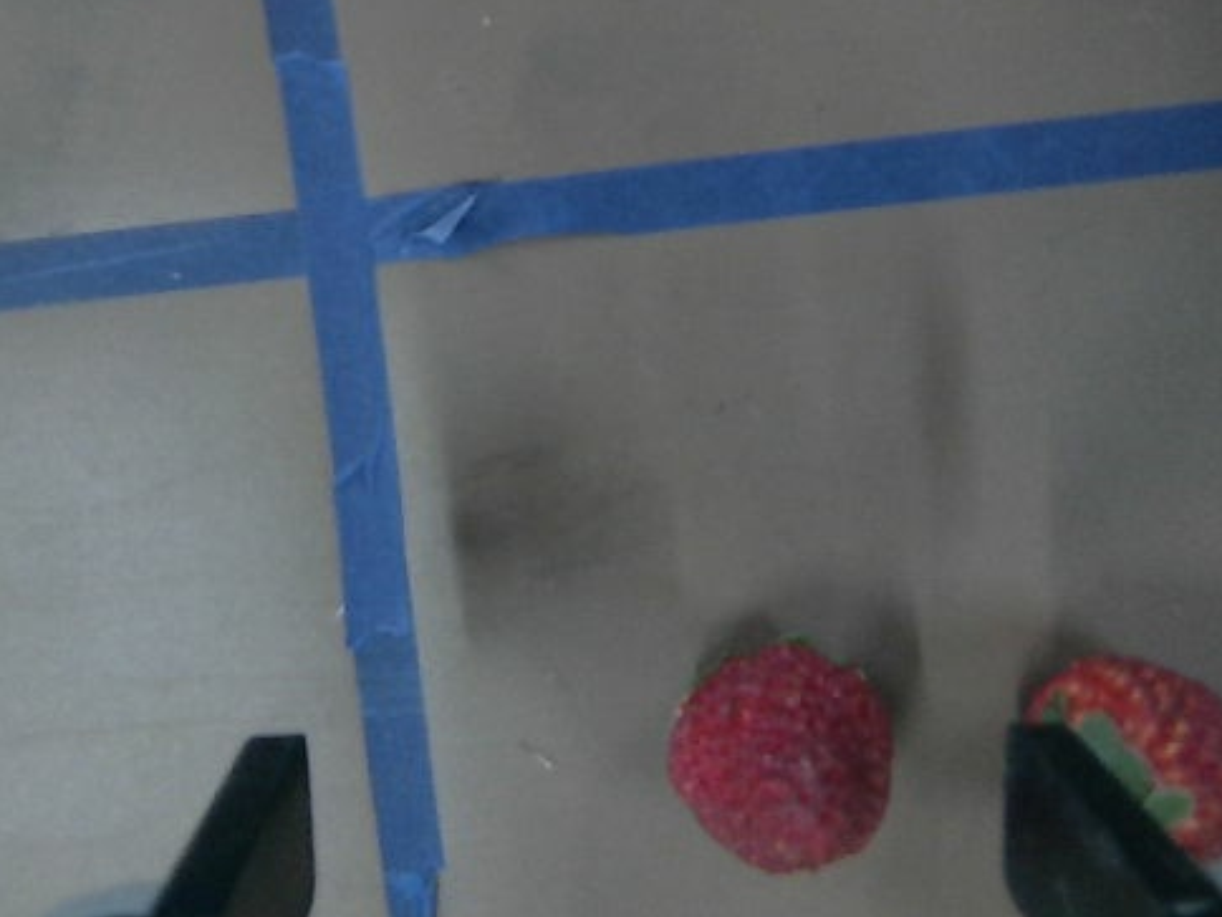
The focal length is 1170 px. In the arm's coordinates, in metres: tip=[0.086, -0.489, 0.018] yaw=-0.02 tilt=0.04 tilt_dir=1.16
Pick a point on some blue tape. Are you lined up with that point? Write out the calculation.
Blue tape: at (342, 269)
Spot straight below the gripper: (639, 700)
Gap right in the picture ≈ -0.043 m
Gap up in the picture ≈ 0.068 m
Picture right, in the arm's axes = (cos(yaw), sin(yaw)) = (cos(-0.02), sin(-0.02)) = (1.000, -0.020)
Picture up, in the arm's axes = (-sin(yaw), cos(yaw)) = (0.020, 1.000)
Move = gap right * picture right + gap up * picture up = -0.043 * (1.000, -0.020) + 0.068 * (0.020, 1.000) = (-0.042, 0.069) m
Goal = tip + move = (0.086, -0.489) + (-0.042, 0.069) = (0.044, -0.420) m
Distance to move = sqrt((-0.042)^2 + 0.069^2) = 0.081 m
Lined up (within 0.02 m)? 0.081 >= 0.02, so no
